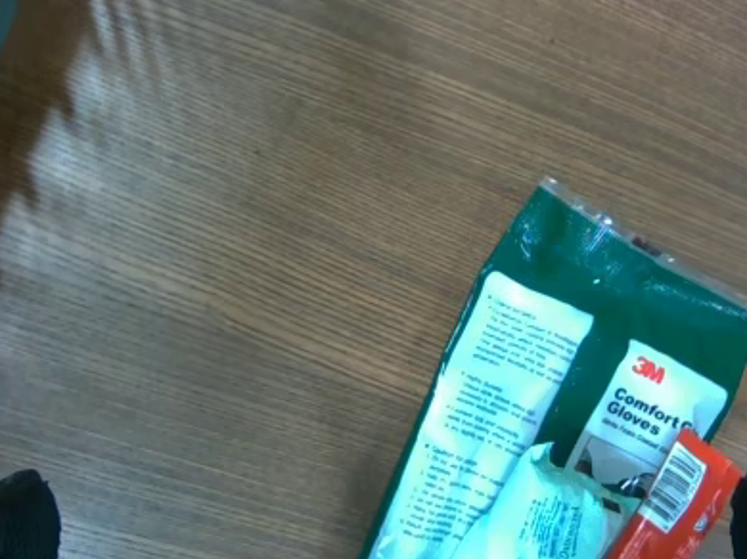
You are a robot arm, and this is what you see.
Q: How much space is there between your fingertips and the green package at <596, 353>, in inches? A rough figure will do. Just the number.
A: 8
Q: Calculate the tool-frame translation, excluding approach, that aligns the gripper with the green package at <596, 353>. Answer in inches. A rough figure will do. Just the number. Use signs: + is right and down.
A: 3, 3
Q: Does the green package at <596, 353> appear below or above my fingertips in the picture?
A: above
